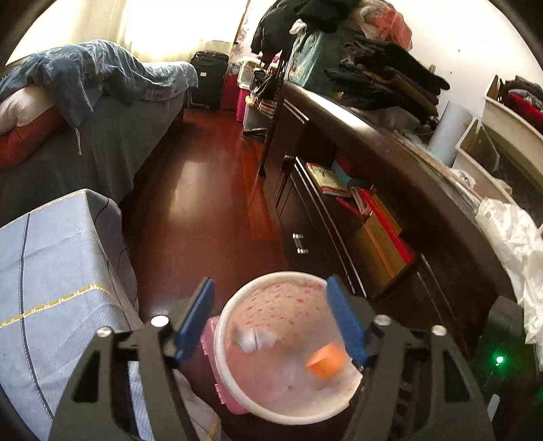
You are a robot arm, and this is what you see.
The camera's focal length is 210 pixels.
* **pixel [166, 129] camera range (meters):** 1.10
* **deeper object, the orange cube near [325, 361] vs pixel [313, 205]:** pixel [313, 205]
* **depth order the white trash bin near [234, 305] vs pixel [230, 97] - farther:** pixel [230, 97]
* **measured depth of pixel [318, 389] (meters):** 0.28
